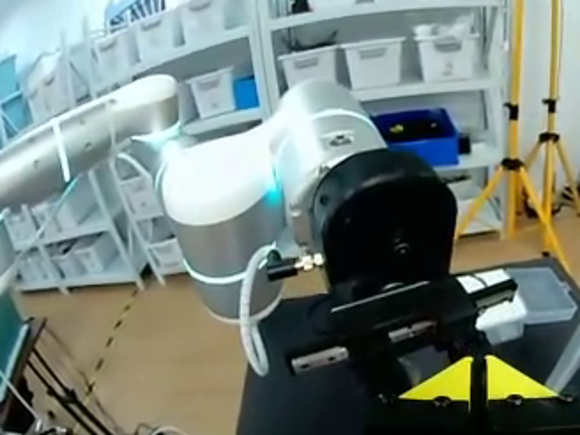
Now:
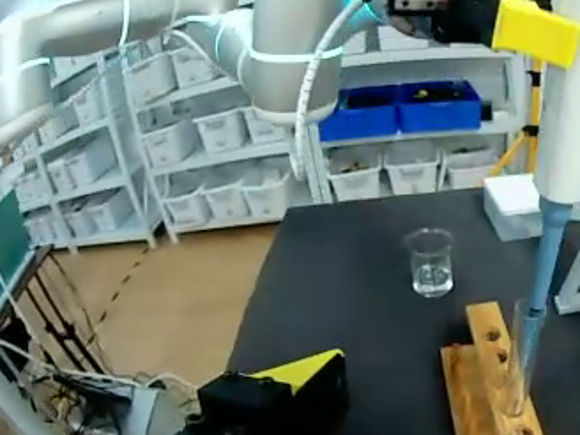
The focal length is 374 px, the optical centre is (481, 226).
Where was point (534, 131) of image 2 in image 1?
[514, 165]
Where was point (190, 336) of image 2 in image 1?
[186, 387]
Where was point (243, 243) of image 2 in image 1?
hidden
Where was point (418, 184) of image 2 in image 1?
hidden
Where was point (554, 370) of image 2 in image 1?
out of view
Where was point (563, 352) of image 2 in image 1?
out of view
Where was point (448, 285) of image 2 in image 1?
hidden
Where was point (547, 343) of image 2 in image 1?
out of view
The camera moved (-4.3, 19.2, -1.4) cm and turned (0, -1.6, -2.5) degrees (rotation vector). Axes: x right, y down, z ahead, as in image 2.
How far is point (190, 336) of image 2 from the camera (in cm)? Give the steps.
In image 1: (186, 387)
Lens distortion: too large to triangulate
Depth by eye ≈ 130.2 cm
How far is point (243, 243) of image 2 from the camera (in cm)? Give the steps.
In image 1: hidden, so can't triangulate
Depth by eye ≈ 193.1 cm
